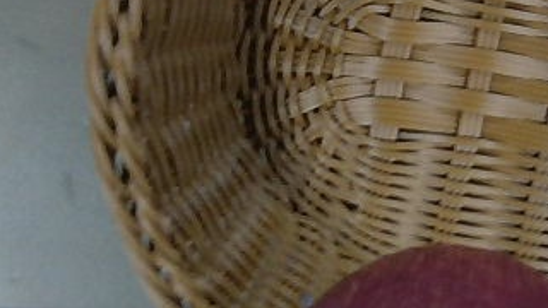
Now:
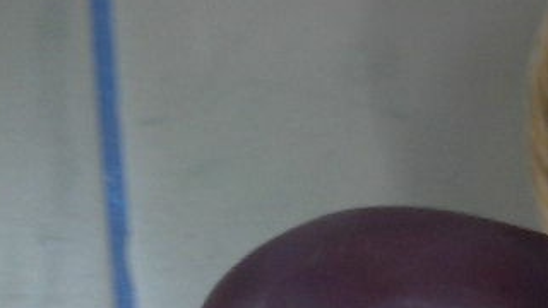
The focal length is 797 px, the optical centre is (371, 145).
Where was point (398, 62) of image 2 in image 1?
out of view
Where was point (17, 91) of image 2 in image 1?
out of view
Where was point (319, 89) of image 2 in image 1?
out of view
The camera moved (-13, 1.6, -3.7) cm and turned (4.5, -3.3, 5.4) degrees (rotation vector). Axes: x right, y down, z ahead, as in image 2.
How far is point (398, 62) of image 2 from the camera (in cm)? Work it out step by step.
In image 1: out of view, so can't triangulate
Depth ≈ 35.0 cm
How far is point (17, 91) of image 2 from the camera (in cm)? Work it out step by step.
In image 1: out of view, so can't triangulate
Depth ≈ 35.7 cm
